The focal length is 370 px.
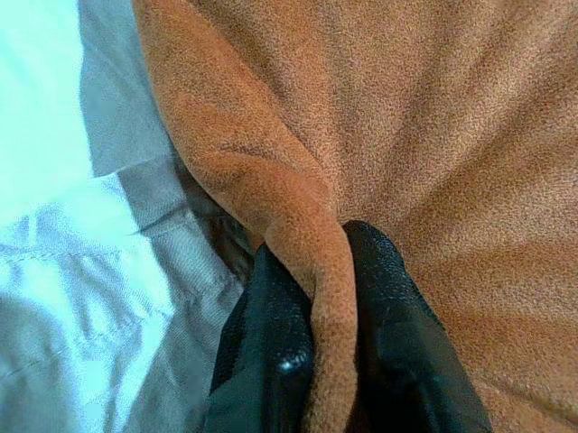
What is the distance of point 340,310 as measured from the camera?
0.060m

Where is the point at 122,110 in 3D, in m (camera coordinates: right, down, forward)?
(-0.054, -0.033, 0.114)

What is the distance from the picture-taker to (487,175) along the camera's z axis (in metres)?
0.095

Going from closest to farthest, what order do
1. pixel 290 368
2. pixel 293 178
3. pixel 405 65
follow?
pixel 290 368
pixel 293 178
pixel 405 65

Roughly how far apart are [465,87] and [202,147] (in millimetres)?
70

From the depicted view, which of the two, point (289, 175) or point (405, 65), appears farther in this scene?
point (405, 65)

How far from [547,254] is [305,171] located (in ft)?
0.210

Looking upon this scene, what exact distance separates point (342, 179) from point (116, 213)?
6.5 centimetres

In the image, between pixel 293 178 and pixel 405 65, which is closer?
pixel 293 178

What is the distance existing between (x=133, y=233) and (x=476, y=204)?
0.093 meters

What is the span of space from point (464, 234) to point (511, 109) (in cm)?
3.6

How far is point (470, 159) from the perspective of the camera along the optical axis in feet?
0.313

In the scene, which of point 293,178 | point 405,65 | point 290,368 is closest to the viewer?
point 290,368

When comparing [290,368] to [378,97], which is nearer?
[290,368]

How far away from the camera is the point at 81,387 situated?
0.088 metres

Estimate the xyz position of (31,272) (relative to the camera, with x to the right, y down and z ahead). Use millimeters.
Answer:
(-68, 15, 93)

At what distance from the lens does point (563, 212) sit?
9.2 centimetres

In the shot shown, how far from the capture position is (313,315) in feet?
0.197

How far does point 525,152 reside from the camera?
0.095 m

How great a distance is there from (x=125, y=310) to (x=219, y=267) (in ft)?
0.087

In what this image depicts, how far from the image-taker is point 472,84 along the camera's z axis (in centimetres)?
9.6

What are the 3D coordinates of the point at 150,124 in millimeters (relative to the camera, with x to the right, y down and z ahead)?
(-44, -28, 111)

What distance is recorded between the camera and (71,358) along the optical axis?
89mm
